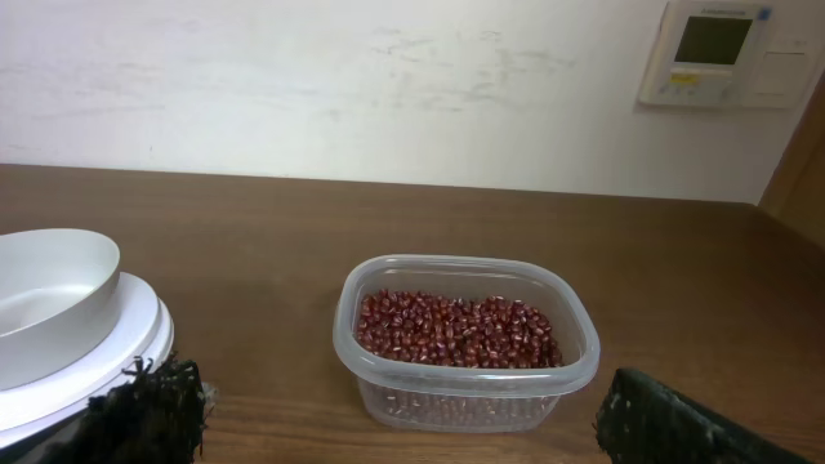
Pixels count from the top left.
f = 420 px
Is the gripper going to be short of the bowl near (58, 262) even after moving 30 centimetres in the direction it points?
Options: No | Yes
No
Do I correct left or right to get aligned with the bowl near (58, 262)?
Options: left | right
left
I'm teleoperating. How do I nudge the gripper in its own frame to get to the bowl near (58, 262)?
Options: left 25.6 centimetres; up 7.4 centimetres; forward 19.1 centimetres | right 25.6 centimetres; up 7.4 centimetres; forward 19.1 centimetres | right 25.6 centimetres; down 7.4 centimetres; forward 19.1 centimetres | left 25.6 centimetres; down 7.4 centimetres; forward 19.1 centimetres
left 25.6 centimetres; down 7.4 centimetres; forward 19.1 centimetres
